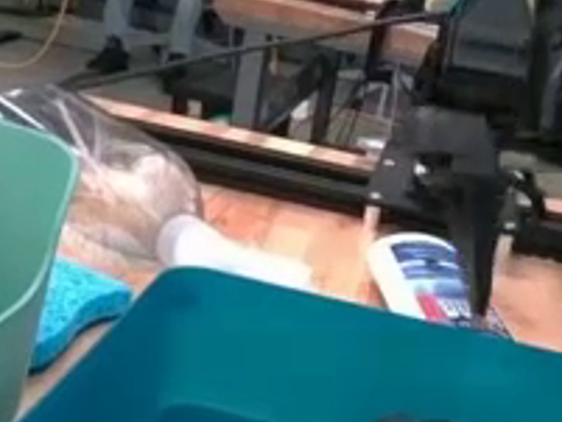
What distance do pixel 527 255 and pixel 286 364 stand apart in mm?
368

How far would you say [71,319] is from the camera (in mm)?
468

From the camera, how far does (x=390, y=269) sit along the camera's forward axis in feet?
1.874

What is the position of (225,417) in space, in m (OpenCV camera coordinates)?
(-0.026, 0.098, 0.424)

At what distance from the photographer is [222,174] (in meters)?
0.764

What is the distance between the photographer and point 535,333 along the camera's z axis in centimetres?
58.3

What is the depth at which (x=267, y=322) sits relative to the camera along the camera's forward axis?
16.42 inches

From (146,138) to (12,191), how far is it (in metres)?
0.227

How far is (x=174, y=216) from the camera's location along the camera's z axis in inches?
21.40

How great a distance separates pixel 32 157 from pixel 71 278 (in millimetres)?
127

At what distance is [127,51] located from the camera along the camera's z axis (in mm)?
3919

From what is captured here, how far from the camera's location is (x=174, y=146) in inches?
31.47

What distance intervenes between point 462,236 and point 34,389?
0.735ft

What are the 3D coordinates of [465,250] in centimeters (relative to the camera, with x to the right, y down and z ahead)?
(9.5, 2.0, 46.2)

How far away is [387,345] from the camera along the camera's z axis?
411mm

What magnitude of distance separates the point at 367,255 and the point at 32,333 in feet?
1.128

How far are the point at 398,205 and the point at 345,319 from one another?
324 millimetres

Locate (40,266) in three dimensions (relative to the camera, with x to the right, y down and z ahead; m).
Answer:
(-0.091, 0.022, 0.354)
